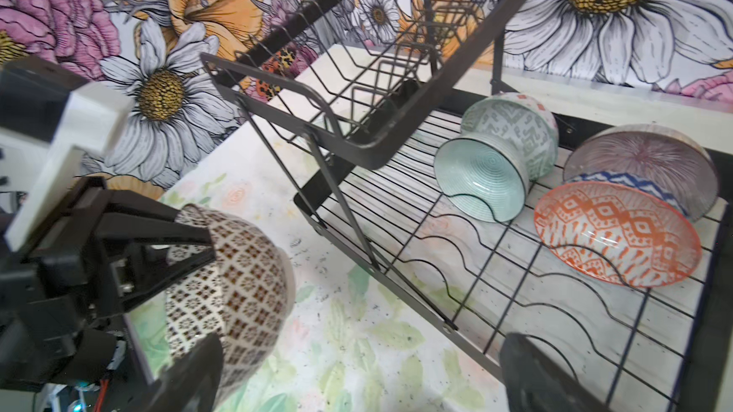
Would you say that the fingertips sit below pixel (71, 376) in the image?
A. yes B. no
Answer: B. no
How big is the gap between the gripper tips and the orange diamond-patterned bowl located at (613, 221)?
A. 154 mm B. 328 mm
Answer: B. 328 mm
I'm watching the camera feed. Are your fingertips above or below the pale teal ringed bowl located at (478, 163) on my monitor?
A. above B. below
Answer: B. below
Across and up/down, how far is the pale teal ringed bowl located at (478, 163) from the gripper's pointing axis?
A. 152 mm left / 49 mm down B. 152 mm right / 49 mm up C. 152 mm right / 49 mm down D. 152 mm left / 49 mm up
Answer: C. 152 mm right / 49 mm down
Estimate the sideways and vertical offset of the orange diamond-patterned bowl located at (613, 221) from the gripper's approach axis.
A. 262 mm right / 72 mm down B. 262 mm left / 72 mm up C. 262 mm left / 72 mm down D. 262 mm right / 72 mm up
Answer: A. 262 mm right / 72 mm down
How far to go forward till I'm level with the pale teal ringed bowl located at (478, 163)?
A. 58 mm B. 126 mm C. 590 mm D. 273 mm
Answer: D. 273 mm
